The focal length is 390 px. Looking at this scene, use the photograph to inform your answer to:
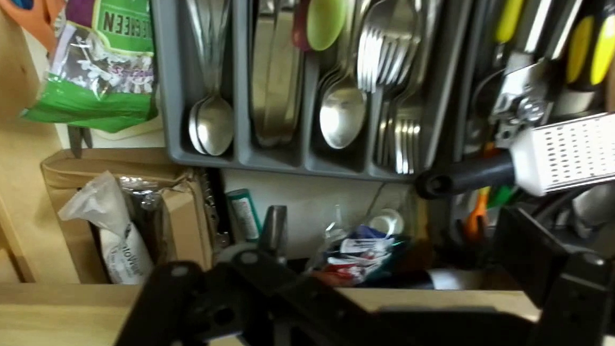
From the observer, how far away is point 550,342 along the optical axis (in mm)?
73

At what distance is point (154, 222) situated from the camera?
1.382ft

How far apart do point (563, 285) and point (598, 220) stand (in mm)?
364

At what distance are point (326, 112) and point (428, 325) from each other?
0.929 feet

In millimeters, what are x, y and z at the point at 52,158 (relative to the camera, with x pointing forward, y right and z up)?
(413, -265, 15)

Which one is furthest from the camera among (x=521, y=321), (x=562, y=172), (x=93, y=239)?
(x=93, y=239)

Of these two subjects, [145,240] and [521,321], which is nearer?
[521,321]

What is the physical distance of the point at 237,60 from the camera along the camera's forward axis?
0.352m

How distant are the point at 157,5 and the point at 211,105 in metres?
0.093

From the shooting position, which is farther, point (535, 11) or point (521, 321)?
point (535, 11)

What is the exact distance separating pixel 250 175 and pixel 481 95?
0.793 ft

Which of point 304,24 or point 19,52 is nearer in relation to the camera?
point 304,24

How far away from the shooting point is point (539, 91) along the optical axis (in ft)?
1.094

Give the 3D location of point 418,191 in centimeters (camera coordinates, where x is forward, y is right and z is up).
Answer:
(36.4, 10.4, -1.8)

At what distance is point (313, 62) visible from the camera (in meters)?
0.359

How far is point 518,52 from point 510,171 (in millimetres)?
106

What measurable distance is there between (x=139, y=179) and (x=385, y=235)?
0.261m

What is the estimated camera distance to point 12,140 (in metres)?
0.368

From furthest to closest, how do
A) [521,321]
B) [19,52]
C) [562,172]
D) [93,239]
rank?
[93,239]
[19,52]
[562,172]
[521,321]

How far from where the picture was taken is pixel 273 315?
0.096m

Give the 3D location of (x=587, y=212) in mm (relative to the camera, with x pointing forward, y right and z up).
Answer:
(383, 278, -39)

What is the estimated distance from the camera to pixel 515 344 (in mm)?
83

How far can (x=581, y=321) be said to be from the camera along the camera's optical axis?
3.19 inches
